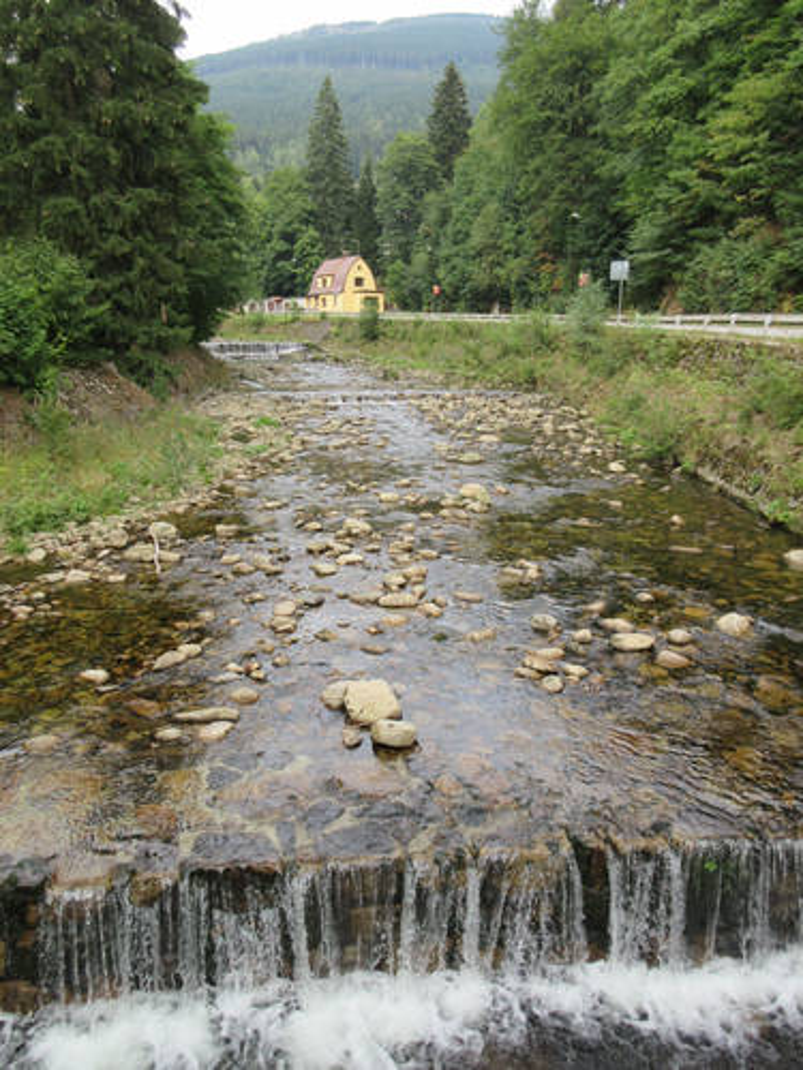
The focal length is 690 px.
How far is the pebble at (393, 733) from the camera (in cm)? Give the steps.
Opposite edges: (370, 734), (417, 734)
Physical size ~ 36.8 cm
Apparent size = 417 - 370 = 47 px
Depth = focal length * physical size / apparent size = 690 * 36.8 / 47 = 540.3 cm
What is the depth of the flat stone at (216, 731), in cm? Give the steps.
Opposite edges: (198, 736), (234, 725)
Physical size ~ 30.3 cm
Apparent size = sqrt((234 - 198)**2 + (736 - 725)**2) = 38 px
Depth = focal length * physical size / apparent size = 690 * 30.3 / 38 = 550.2 cm
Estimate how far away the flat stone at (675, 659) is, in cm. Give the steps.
Opposite edges: (656, 654), (689, 666)
Physical size ~ 33.5 cm
Apparent size = sqrt((689 - 656)**2 + (666 - 654)**2) = 35 px
Depth = focal length * physical size / apparent size = 690 * 33.5 / 35 = 660.4 cm
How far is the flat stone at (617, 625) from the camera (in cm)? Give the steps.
Opposite edges: (599, 625), (633, 624)
Physical size ~ 35.6 cm
Apparent size = sqrt((633 - 599)**2 + (625 - 624)**2) = 34 px
Depth = focal length * physical size / apparent size = 690 * 35.6 / 34 = 722.5 cm
